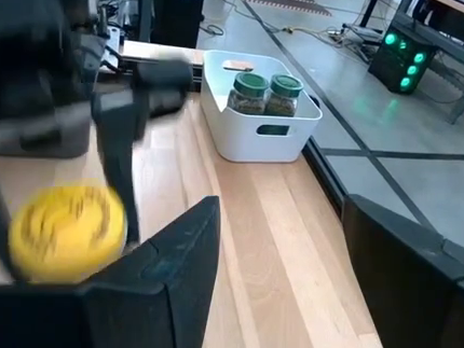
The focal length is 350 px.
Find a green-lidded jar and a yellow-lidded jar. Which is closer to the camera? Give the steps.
Green-lidded jar: pixel (250, 85), depth ~ 43.8 cm
Yellow-lidded jar: pixel (68, 227), depth ~ 15.6 cm
Compare the depths: 15.6 < 43.8
Closer: yellow-lidded jar
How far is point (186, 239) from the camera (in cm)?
7.6
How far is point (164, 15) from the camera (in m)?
2.18
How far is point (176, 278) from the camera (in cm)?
6.4
